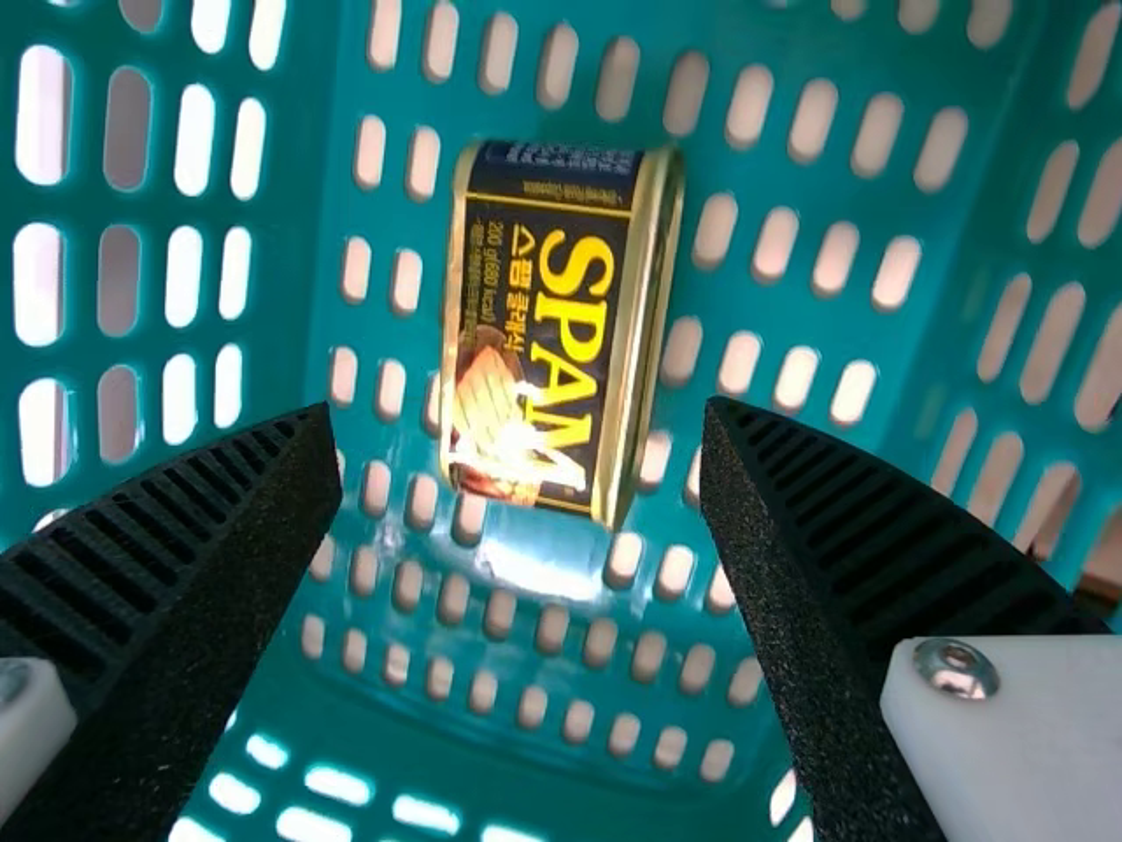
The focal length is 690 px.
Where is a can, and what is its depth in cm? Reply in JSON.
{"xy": [563, 237], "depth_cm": 16.1}
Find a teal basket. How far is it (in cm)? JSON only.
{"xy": [228, 192], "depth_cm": 19.0}
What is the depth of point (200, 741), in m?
0.09
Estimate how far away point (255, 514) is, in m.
0.10
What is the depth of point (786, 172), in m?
0.20
